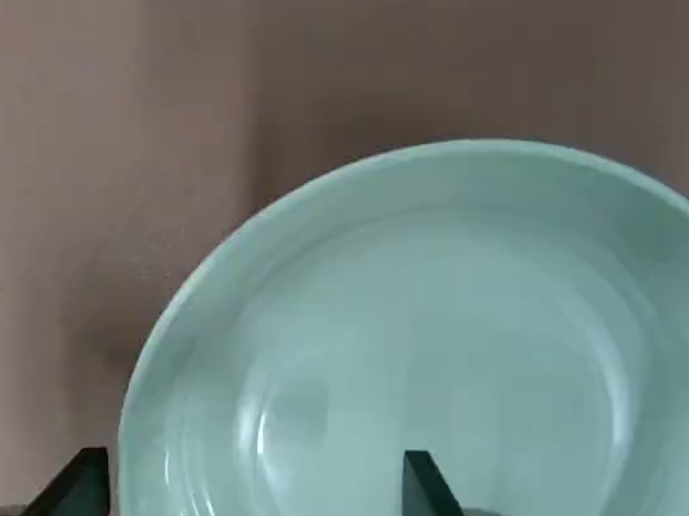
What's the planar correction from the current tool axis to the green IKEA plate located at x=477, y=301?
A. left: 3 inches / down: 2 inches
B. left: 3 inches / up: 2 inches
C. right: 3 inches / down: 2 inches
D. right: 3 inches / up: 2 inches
D
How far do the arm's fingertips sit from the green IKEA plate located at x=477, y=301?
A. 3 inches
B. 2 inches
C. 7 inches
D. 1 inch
A
